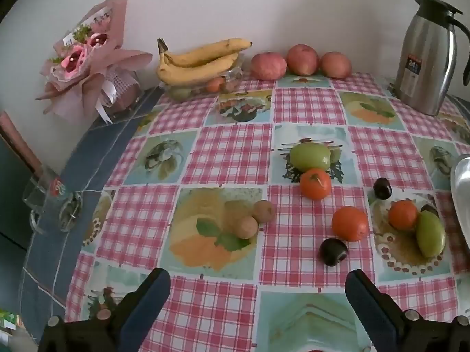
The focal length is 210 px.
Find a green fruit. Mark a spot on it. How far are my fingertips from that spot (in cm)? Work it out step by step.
Where the fingertips would meet: pixel (255, 262), depth ≈ 13.1 cm
Green fruit: pixel (306, 155), depth ≈ 24.2 cm
Ahead = object depth - fingertip depth = 24.2 - 13.1 = 11.1 cm
Right of the fingertips ≈ 6.1 cm
Down from the fingertips ≈ -9.7 cm
Straight-line distance = sqrt(ahead^2 + right^2 + down^2) = sqrt(11.1^2 + 6.1^2 + (-9.7)^2) = 16.0 cm
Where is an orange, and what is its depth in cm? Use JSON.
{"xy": [350, 222], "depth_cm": 19.2}
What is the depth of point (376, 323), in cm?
6.5
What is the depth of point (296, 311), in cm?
18.4
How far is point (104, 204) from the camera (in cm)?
29.1
